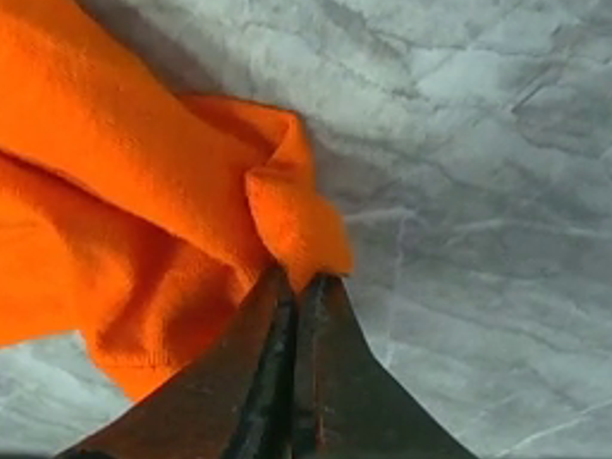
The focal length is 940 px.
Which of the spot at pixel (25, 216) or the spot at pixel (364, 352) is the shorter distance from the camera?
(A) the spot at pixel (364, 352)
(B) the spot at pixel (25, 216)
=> (A) the spot at pixel (364, 352)
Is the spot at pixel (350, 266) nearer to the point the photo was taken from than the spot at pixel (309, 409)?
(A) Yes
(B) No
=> (B) No
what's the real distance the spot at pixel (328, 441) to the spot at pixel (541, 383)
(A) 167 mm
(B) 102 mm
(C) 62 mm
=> (B) 102 mm
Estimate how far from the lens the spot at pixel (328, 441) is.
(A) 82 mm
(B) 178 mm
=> (A) 82 mm
